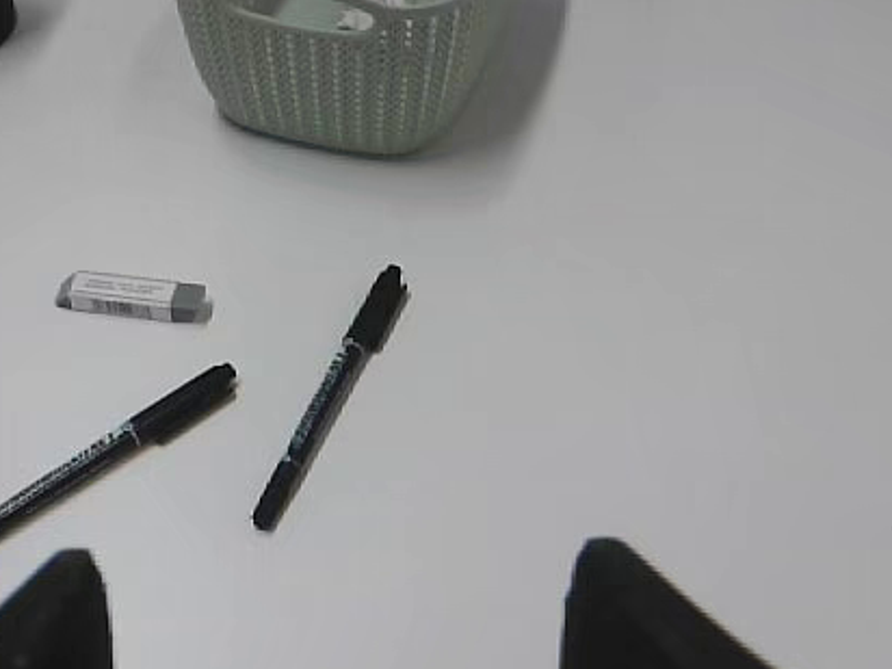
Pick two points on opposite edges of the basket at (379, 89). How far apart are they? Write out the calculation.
Physical span ≈ 14.0 cm
Edges: (189, 41), (492, 41)
Span in pixels = 492 - 189 = 303 px
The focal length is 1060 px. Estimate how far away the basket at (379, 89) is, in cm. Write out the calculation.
Distance from the camera = focal length × physical span / span in pixels = 1060 × 14.0 / 303 = 49.0 cm
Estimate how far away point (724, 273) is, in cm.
46.9
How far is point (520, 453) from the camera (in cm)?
41.0
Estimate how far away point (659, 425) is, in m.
0.42
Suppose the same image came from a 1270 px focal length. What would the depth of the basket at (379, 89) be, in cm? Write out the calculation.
Distance from the camera = focal length × physical span / span in pixels = 1270 × 14.0 / 303 = 58.7 cm
